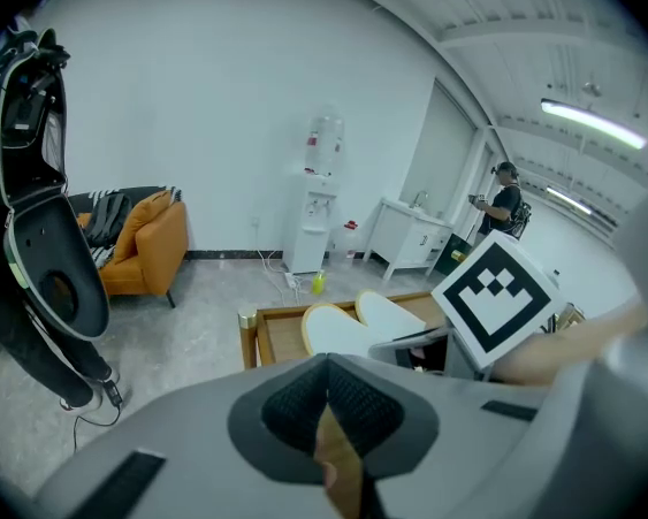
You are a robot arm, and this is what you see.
The spot at (350, 305) lies at roughly 32 centimeters from the camera.
Straight-line distance, the spot at (341, 228) to the spot at (408, 123): 134 centimeters.
Of the spot at (341, 228) and the spot at (454, 144), the shallower in depth is the spot at (341, 228).
Looking through the camera, the spot at (428, 271) is about 222 centimeters away.
Measured from the camera, the spot at (342, 287) is 155 centimeters away.
Along the camera's viewing axis, the spot at (408, 123) is 145 centimeters out.
The image puts the spot at (473, 210) at a depth of 258 centimeters.
The spot at (454, 144) and the spot at (350, 305) sit about 303 centimeters from each other.
